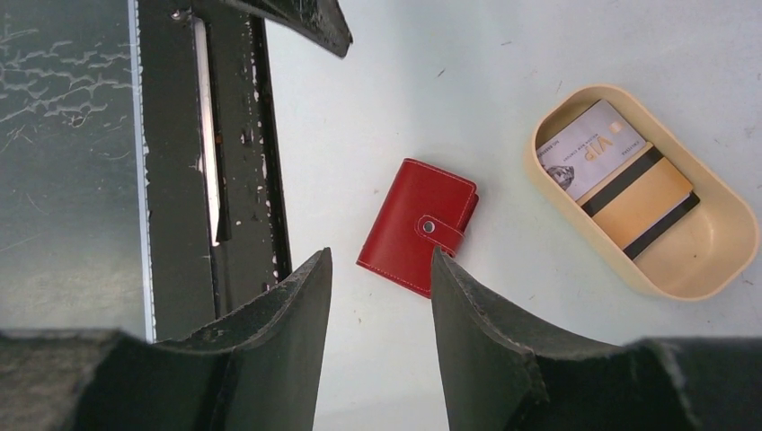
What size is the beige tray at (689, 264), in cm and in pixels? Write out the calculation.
Real size: about 18.8 cm
Edge pixels: (553, 110), (727, 283)
Size in pixels = sqrt((727 - 553)^2 + (283 - 110)^2) = 245 px
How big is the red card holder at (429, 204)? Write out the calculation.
Real size: about 10.4 cm
Edge pixels: (394, 282), (446, 171)
Size in pixels = sqrt((446 - 394)^2 + (282 - 171)^2) = 123 px
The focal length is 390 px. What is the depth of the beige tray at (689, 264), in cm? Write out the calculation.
Depth = focal length * real size / size in pixels = 390 * 18.8 / 245 = 29.9 cm
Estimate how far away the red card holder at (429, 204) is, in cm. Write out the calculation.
Depth = focal length * real size / size in pixels = 390 * 10.4 / 123 = 33.0 cm
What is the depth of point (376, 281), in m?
0.351
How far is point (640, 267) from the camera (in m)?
0.332
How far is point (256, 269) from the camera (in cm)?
35.7
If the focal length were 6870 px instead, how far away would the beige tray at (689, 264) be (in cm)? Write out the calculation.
Depth = focal length * real size / size in pixels = 6870 * 18.8 / 245 = 527.2 cm
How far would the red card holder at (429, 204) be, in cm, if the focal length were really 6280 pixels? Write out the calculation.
Depth = focal length * real size / size in pixels = 6280 * 10.4 / 123 = 531.0 cm
